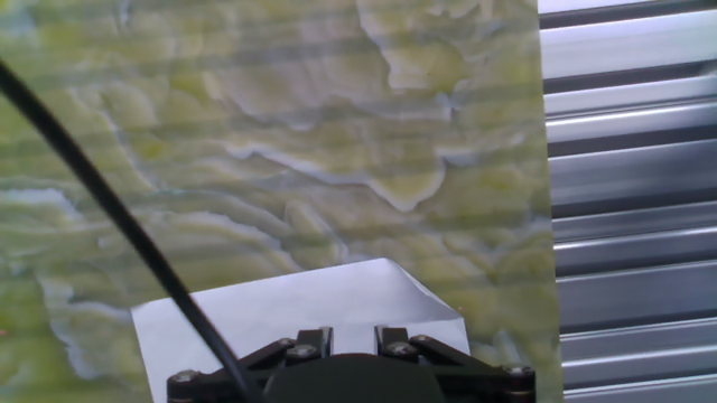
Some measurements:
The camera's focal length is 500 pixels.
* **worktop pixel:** column 281, row 146
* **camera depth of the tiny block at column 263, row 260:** Not in this picture.
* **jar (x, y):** Not in this picture.
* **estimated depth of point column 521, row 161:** 12.7 inches.
